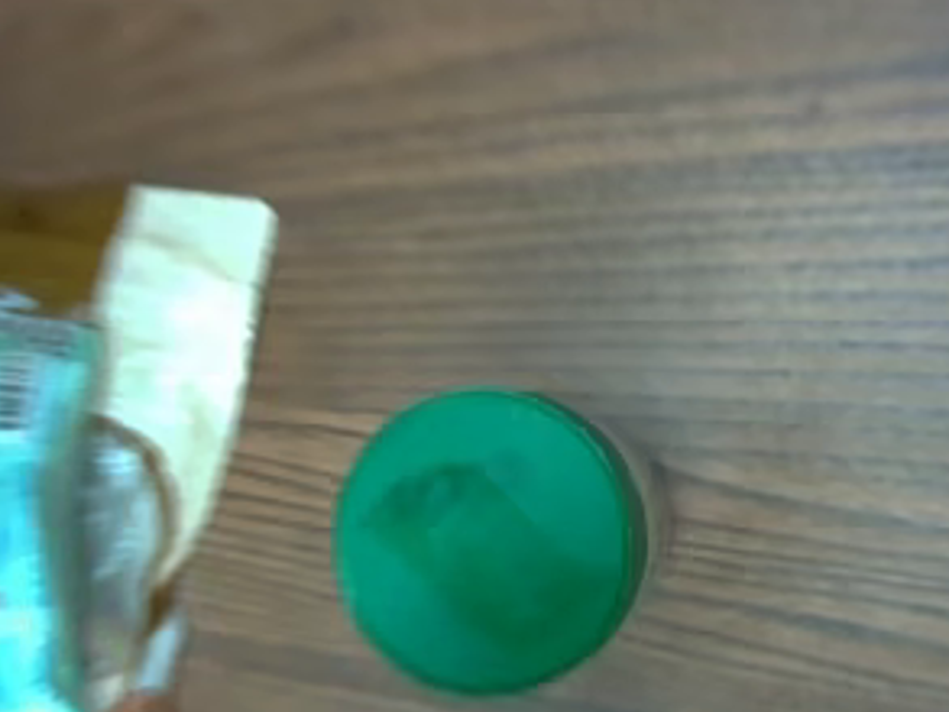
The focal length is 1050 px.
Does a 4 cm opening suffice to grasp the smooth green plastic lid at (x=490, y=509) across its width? no
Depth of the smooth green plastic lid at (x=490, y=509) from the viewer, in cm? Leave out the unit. 22.1
